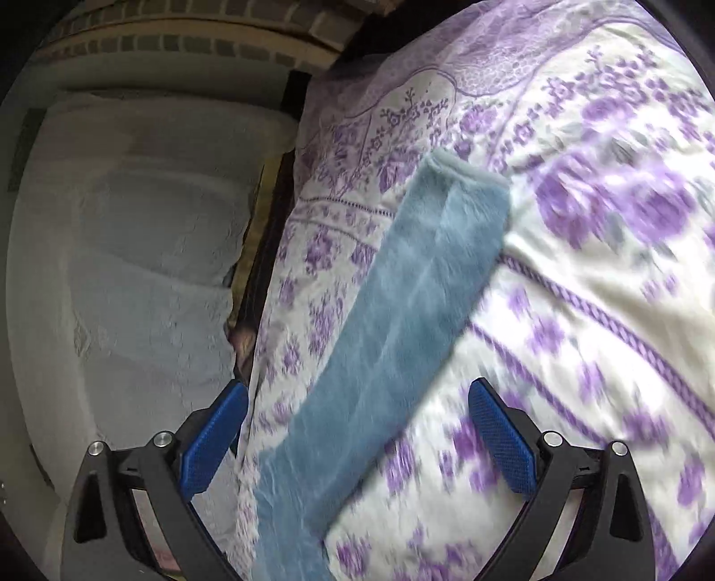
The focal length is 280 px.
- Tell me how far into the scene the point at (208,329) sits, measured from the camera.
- 601 mm
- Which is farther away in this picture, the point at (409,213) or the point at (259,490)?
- The point at (259,490)
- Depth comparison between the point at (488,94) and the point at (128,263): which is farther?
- The point at (128,263)
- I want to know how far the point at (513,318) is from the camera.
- 92 mm
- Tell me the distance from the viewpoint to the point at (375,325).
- 186 mm
